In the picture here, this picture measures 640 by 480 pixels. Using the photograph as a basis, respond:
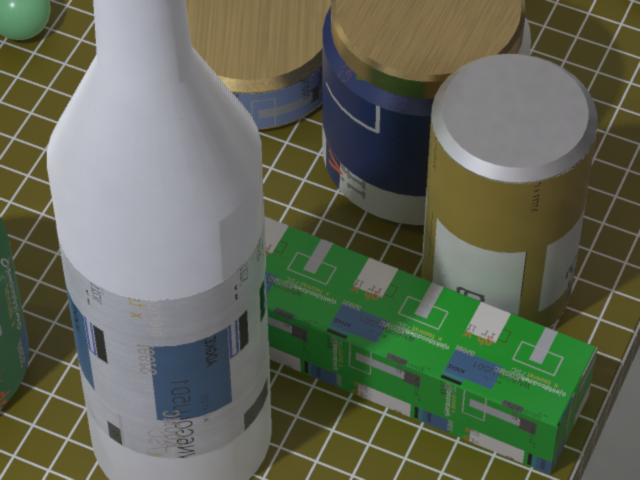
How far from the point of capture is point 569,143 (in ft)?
2.839

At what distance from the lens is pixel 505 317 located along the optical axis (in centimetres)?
91.7

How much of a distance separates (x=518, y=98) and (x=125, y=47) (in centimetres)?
21.8

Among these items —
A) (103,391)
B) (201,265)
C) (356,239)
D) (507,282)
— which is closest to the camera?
(201,265)

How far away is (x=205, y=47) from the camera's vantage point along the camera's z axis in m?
1.010

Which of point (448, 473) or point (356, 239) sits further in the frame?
point (356, 239)

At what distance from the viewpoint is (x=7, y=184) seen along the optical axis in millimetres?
1008

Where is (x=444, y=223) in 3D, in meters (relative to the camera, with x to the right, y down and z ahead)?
(0.051, -0.007, 0.903)

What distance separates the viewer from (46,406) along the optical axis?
0.937m

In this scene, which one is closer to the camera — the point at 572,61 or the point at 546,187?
the point at 546,187

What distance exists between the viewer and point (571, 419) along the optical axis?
91.6 cm

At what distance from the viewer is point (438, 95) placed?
0.883 m

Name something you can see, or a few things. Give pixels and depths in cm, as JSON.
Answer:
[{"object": "box", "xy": [423, 348], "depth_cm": 90.8}]

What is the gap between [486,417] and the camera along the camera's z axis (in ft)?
2.971

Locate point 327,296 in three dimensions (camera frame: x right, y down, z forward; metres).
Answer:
(0.003, 0.024, 0.924)

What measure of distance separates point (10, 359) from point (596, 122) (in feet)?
0.851

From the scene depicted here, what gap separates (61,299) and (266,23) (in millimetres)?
161

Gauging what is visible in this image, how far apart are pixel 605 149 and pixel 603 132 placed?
0.010 m
